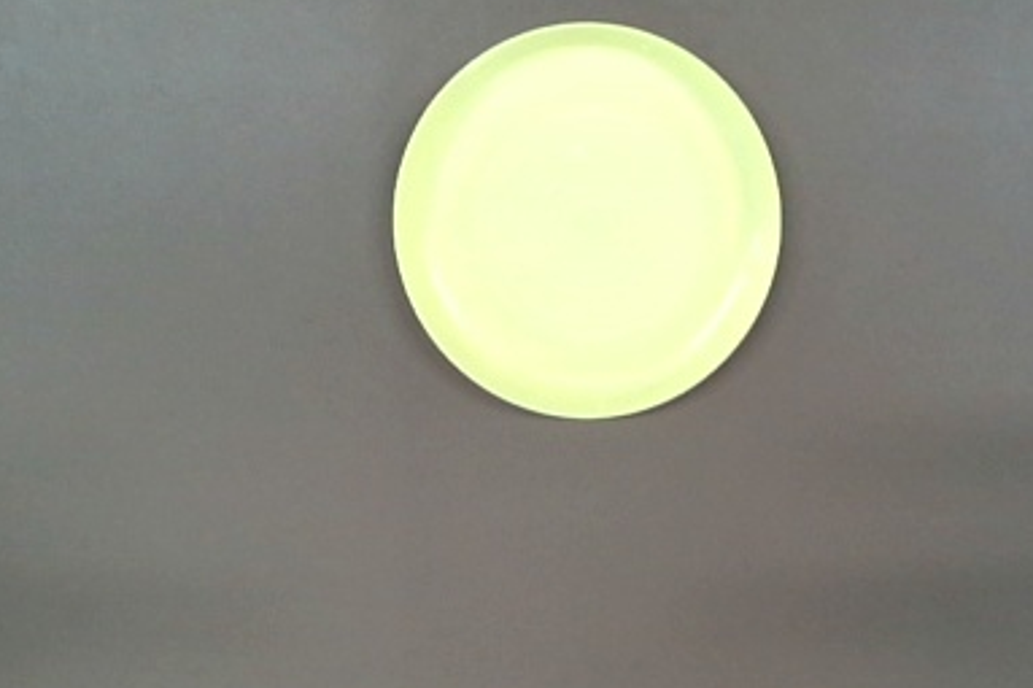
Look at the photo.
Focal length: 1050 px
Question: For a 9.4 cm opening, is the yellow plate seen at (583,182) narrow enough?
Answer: no

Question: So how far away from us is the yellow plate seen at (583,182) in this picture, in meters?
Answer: The range from the camera to the yellow plate seen at (583,182) is 0.507 m.

